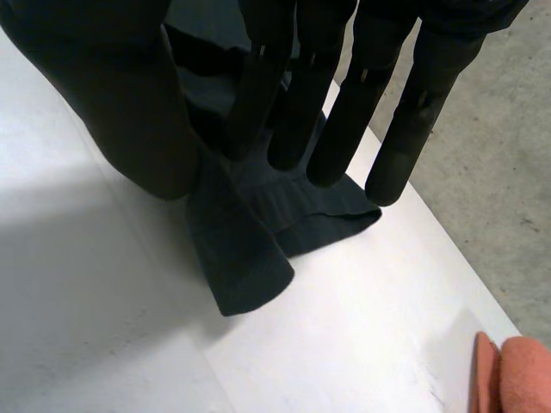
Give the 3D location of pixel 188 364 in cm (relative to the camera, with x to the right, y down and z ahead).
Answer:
(-3.4, 6.5, 13.6)

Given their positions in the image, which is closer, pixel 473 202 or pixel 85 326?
pixel 85 326

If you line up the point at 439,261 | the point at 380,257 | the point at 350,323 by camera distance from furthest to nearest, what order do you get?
1. the point at 439,261
2. the point at 380,257
3. the point at 350,323

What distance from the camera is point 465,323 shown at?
0.38 meters

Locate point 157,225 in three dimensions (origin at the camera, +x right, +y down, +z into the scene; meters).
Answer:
(-0.056, 0.011, 0.164)

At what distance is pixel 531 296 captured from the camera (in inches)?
21.58

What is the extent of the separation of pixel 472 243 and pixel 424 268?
0.836 ft

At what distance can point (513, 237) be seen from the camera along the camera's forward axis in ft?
1.78

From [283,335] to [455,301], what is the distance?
12.17 inches

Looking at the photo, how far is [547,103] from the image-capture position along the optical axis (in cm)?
48.2

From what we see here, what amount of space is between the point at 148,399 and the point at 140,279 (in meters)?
0.05

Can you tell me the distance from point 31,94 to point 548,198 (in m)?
0.64

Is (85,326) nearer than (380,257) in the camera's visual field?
Yes

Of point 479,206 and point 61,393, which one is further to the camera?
point 479,206

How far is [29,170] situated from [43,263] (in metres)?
0.04

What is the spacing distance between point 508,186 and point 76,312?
23.99 inches

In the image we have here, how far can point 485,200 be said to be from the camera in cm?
55.4

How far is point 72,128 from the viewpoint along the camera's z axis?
0.16 m

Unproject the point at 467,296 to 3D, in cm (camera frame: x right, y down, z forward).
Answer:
(26.2, 12.5, 45.1)

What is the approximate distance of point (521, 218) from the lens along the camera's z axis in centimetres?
53.2

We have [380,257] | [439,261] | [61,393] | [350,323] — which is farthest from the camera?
[439,261]

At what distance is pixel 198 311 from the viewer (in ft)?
0.50

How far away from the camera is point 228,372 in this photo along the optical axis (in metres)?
0.15
